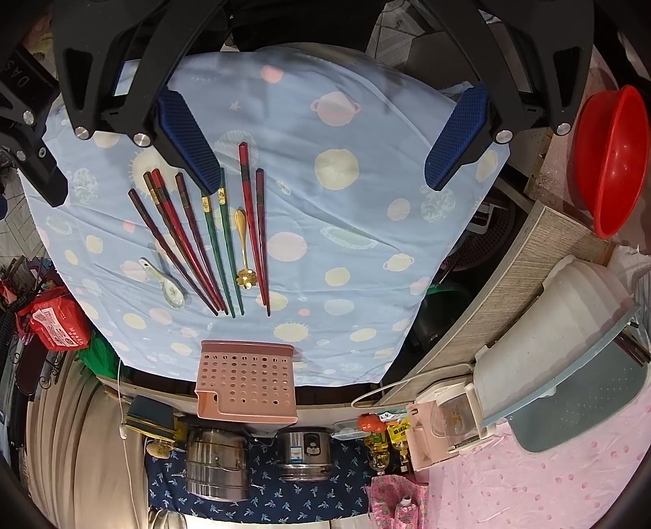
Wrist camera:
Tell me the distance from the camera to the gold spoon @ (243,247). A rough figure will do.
The depth is 30cm.

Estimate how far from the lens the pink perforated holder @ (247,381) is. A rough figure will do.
39cm or so.

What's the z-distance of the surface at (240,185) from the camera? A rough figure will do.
Around 24cm.

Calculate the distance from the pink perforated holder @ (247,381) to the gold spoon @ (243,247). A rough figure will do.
Roughly 25cm in a straight line.

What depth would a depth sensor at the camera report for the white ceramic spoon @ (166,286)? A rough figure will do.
It's about 32cm away.

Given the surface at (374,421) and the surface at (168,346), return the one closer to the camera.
The surface at (168,346) is closer to the camera.

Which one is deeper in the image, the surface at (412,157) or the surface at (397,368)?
The surface at (397,368) is farther.

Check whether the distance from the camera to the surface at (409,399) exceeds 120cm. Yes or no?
No.

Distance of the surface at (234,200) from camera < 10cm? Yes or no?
No.

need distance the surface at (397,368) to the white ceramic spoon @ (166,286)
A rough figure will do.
About 70cm.

